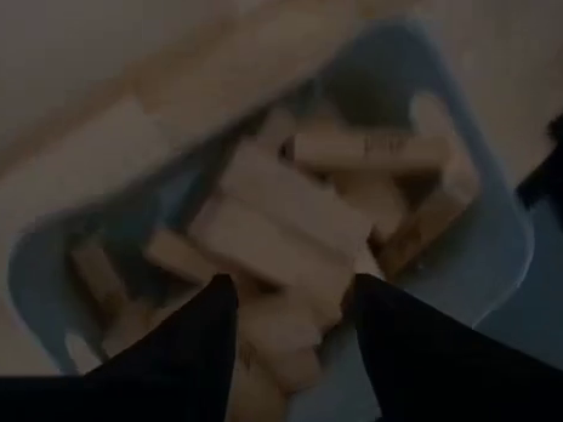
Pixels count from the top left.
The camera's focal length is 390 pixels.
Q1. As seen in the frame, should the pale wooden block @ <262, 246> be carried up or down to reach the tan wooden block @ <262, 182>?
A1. up

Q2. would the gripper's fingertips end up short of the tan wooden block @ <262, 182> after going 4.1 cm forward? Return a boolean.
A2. true

